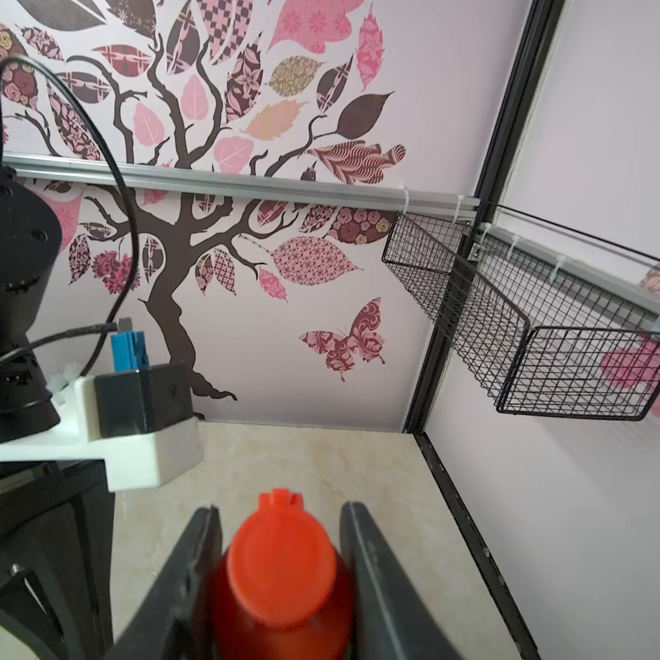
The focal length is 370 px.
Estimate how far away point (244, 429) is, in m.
0.748
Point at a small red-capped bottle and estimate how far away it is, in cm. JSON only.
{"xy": [282, 592], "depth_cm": 7.2}
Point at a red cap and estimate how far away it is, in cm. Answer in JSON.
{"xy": [282, 553], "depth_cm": 7.7}
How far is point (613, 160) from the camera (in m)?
0.433
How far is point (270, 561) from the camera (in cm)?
7.6
